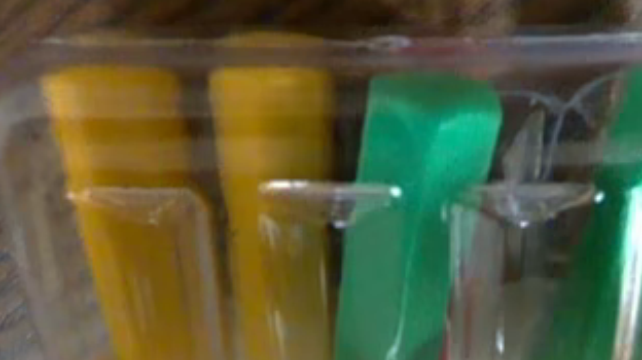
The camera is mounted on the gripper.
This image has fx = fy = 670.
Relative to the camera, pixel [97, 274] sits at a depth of 6.4 centimetres.
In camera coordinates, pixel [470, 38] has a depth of 7.2 centimetres.
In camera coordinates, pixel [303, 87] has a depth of 5.8 centimetres.
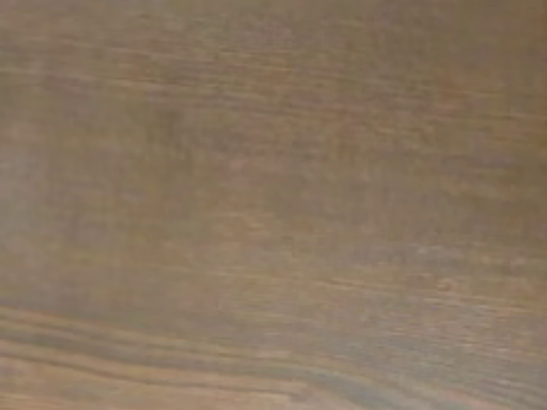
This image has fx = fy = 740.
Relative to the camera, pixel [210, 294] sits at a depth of 45.8 centimetres.
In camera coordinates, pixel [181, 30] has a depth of 48.0 centimetres.
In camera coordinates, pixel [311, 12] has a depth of 48.5 centimetres.
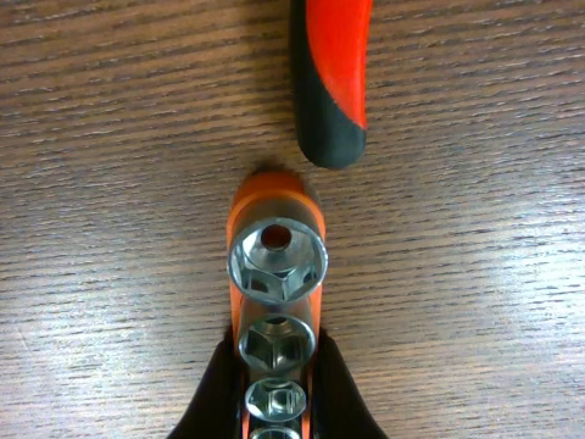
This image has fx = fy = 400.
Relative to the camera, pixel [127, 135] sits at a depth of 7.6 centimetres.
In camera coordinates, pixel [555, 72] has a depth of 7.2 centimetres.
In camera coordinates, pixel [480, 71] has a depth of 7.1 centimetres.
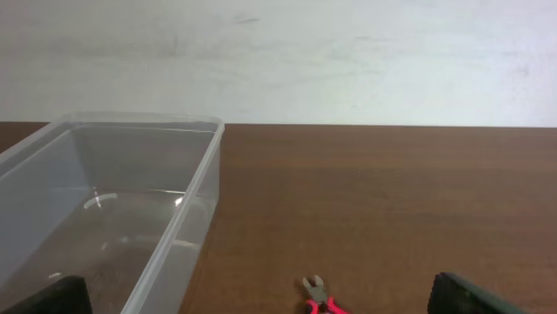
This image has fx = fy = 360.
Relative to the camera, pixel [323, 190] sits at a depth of 45.7 centimetres.
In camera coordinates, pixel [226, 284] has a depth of 31.6 centimetres.
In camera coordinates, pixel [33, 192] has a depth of 34.1 centimetres.
